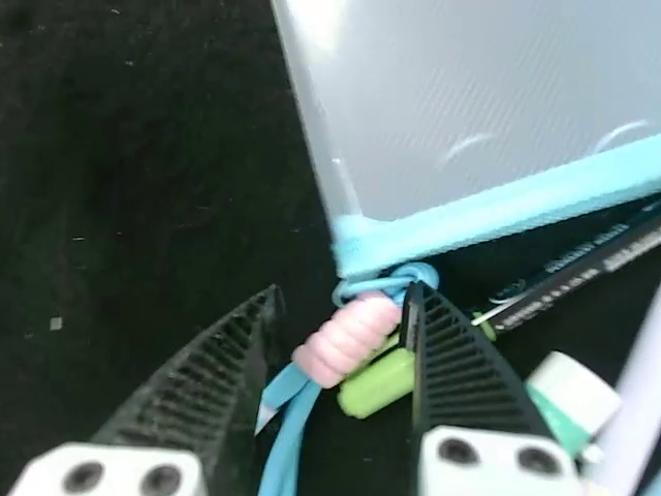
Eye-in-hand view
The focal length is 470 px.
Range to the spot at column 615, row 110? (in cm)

Close to 14.0 centimeters.

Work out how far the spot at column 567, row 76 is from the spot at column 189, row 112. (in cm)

It comes to 12.0 centimeters.

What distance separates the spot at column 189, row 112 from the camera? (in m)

It's 0.158 meters away.

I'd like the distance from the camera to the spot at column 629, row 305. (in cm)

13.5 centimeters or so.

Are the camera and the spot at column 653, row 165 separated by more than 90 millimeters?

Yes.

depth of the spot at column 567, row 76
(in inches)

It's about 5.6 inches away.

